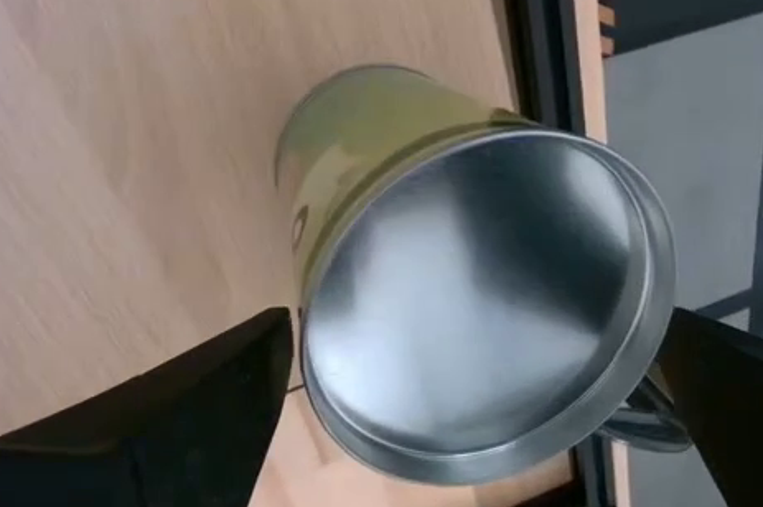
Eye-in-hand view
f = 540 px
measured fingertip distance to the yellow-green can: 0.8 inches
